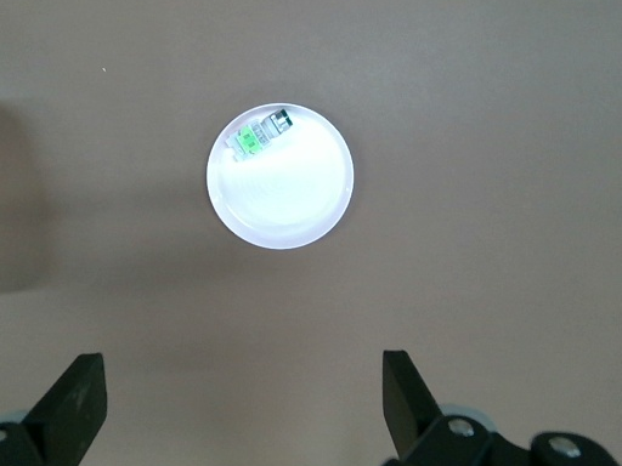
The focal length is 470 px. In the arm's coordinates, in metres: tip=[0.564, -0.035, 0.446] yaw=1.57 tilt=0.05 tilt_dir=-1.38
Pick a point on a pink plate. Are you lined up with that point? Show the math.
Pink plate: pixel (290, 206)
Going straight down, the gripper lands at: (281, 192)
Error right in the picture ≈ 0.012 m
Error up in the picture ≈ -0.019 m
Picture right, in the arm's axes = (cos(yaw), sin(yaw)) = (cos(1.57), sin(1.57)) = (0.001, 1.000)
Picture up, in the arm's axes = (-sin(yaw), cos(yaw)) = (-1.000, 0.001)
Move = error right × picture right + error up × picture up = 0.012 × (0.001, 1.000) + (-0.019) × (-1.000, 0.001) = (0.019, 0.012) m
Target = tip + move = (0.564, -0.035) + (0.019, 0.012) = (0.583, -0.023) m
Length of the move = √(0.019² + 0.012²) = 0.022 m
Lined up (within 0.02 m)? 0.022 ≥ 0.02, so no
